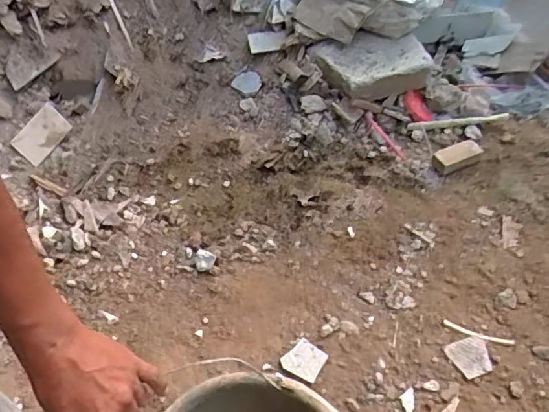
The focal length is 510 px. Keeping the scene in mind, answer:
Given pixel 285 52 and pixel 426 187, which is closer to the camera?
pixel 426 187

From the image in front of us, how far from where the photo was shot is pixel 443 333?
92.3cm

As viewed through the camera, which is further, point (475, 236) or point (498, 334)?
point (475, 236)

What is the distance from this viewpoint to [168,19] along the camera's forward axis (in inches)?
55.38

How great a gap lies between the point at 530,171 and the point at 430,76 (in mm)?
327

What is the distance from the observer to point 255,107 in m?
1.30

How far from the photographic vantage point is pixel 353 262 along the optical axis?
1.02 meters

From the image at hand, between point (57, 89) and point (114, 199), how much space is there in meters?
0.38

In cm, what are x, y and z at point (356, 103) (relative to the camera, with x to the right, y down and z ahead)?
(20.0, -24.9, 124.3)

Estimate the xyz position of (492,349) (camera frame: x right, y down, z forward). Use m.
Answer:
(0.392, 0.257, 0.912)

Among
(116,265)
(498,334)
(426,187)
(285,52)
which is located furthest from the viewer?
(285,52)

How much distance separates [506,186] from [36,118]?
1.14 metres

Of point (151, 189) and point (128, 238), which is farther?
point (151, 189)

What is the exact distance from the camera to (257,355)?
893mm

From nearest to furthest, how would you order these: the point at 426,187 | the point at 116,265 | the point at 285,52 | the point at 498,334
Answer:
the point at 498,334, the point at 116,265, the point at 426,187, the point at 285,52

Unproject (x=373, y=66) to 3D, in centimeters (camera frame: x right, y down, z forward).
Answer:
(24.2, -34.0, 123.9)

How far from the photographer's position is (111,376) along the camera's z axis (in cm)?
46.3

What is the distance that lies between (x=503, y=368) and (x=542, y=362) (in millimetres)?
78

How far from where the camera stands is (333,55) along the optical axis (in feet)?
4.14

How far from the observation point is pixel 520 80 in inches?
52.65

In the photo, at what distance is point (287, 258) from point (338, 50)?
21.68 inches

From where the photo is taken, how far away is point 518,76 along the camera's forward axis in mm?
1348

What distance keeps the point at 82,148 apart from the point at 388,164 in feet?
2.50
